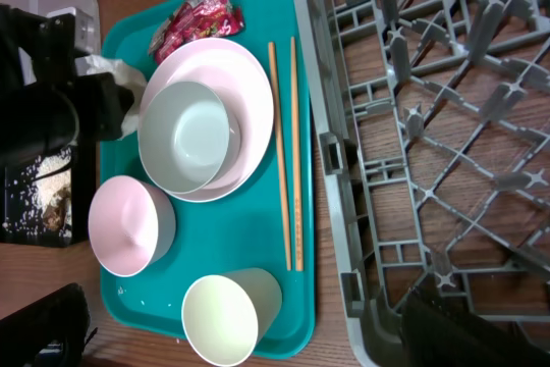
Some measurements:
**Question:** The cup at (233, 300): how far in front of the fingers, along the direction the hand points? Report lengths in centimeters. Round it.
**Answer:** 15 centimeters.

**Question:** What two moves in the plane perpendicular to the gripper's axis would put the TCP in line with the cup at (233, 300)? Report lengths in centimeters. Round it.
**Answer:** 1 centimeter to the left, then 14 centimeters down.

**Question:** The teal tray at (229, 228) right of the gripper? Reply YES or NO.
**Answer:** NO.

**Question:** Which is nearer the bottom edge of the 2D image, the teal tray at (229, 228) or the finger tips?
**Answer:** The finger tips are closer to the bottom edge than the teal tray at (229, 228).

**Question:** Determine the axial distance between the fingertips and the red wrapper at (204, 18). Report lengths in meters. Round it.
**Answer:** 0.34 meters.

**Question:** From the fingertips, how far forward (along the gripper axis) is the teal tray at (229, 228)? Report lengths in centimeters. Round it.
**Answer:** 25 centimeters.

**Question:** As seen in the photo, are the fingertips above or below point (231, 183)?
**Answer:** The fingertips appear below point (231, 183) in the photo.

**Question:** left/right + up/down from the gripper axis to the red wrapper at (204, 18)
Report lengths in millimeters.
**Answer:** 47 millimeters to the left, then 84 millimeters up.

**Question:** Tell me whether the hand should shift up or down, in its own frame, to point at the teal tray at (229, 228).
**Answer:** Down.

